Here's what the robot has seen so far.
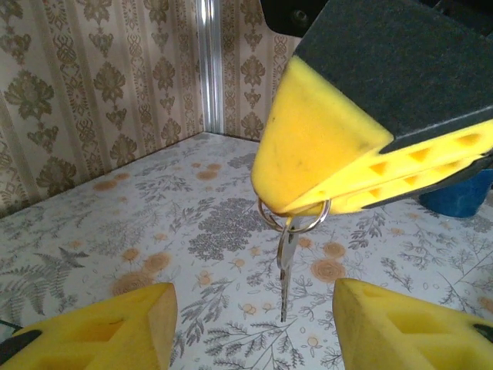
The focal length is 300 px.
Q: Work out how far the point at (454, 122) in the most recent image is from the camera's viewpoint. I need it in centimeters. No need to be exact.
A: 6 cm.
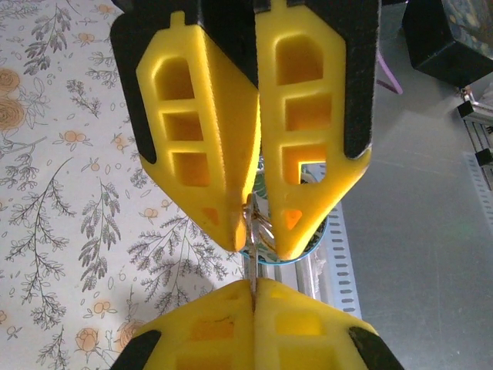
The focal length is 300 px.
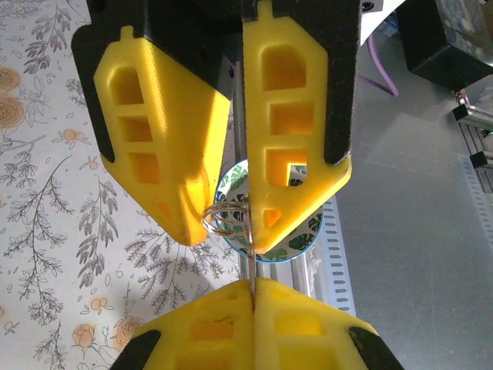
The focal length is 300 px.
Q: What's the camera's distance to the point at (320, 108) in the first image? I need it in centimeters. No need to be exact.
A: 7 cm.
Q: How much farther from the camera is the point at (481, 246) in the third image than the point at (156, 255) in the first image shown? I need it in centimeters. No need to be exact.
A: 17 cm.
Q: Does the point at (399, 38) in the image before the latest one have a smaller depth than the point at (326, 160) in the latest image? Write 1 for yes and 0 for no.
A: 0
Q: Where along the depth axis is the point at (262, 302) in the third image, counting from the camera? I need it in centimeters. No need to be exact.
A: 7 cm.
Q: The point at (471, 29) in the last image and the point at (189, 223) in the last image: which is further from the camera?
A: The point at (471, 29) in the last image.
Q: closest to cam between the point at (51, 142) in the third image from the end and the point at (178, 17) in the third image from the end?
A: The point at (51, 142) in the third image from the end.
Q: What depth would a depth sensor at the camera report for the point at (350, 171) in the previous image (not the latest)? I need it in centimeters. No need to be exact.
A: 7 cm.
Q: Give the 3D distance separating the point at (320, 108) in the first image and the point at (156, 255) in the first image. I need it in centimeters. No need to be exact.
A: 34 cm.
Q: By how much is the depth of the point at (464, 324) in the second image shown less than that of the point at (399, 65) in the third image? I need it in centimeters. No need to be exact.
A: 21 cm.
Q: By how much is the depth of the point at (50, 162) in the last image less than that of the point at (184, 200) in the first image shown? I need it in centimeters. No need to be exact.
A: 18 cm.
